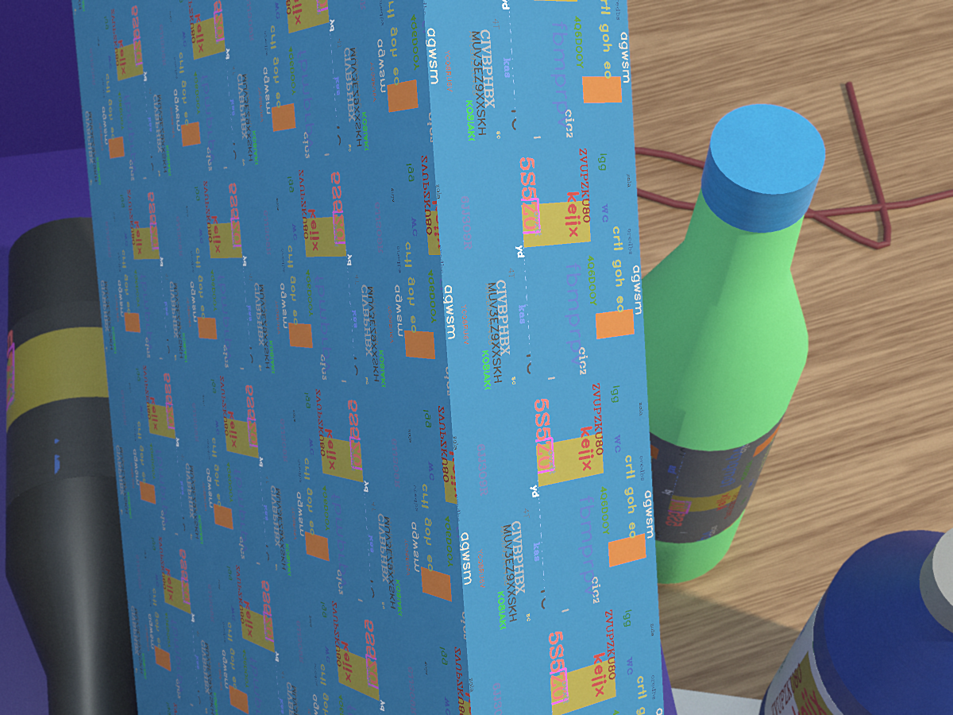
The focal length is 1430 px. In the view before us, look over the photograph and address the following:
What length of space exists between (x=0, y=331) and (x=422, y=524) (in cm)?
35.0

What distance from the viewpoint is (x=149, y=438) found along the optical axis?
0.443 metres

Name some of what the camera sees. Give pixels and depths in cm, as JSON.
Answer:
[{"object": "bottle", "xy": [726, 334], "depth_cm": 41.9}]

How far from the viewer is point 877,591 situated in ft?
1.376

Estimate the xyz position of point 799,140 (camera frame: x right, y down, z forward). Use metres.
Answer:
(0.085, -0.057, 0.376)

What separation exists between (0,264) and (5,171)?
52mm

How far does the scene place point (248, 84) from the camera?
1.193 feet

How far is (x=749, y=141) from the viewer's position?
37.6 centimetres

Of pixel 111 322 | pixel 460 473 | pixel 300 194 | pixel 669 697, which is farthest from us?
pixel 111 322

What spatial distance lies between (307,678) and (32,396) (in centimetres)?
20.8

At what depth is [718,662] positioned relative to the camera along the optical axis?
1.780ft

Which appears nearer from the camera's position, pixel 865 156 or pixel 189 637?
pixel 189 637

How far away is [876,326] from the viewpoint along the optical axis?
0.620 meters

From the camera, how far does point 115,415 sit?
1.521ft

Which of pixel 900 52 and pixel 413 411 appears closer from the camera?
pixel 413 411

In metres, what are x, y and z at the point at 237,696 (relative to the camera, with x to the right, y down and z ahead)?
(-0.069, 0.097, 0.412)

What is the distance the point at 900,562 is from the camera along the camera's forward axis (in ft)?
1.379

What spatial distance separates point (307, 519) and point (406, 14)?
13.3 cm
